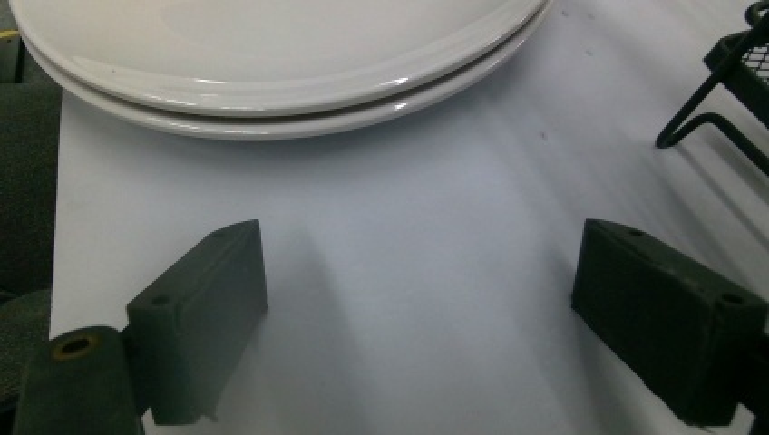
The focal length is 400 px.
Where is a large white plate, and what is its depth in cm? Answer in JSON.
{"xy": [222, 58], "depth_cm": 14.0}
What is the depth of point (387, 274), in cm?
10.6
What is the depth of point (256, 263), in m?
0.086
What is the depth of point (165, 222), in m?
0.116
